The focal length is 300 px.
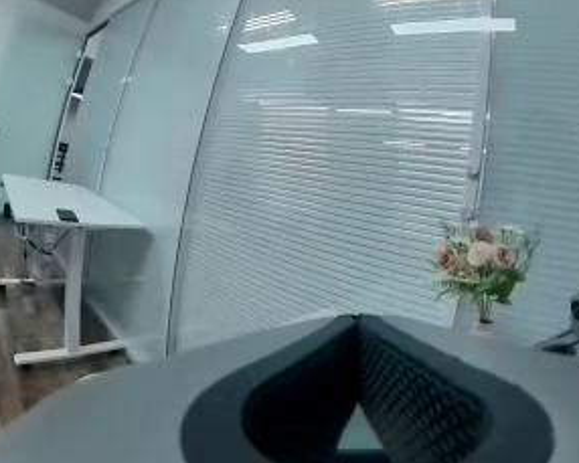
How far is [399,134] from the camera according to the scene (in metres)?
0.760

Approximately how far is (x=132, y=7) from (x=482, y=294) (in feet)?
10.508

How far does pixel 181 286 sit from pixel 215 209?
404 millimetres

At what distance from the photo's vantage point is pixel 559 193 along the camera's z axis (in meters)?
0.519

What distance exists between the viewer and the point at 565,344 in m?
0.193

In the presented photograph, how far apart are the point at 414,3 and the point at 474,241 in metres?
0.785

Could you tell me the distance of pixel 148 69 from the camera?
174.1cm

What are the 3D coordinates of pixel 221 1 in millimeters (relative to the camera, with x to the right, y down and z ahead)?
(-412, -1168, 1331)

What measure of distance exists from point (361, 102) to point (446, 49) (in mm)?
295

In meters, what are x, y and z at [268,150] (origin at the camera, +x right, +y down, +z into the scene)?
(-0.080, -0.281, 1.060)

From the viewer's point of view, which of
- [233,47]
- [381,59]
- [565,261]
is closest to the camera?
[565,261]

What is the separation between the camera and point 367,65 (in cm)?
81.9

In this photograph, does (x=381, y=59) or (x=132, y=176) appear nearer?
(x=381, y=59)

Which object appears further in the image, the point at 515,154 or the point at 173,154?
the point at 173,154

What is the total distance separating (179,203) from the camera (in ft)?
4.555

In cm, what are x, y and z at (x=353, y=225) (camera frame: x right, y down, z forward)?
(17.7, -1.5, 85.2)

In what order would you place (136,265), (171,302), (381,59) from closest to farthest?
(381,59), (171,302), (136,265)

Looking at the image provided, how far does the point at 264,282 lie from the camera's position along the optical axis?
41.96 inches

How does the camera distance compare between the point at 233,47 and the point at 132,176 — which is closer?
the point at 233,47

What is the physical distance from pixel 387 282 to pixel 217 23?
1.430 m

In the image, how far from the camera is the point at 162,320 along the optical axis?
1.478 meters

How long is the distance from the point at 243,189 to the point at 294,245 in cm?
30.6

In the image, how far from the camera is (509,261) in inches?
15.04
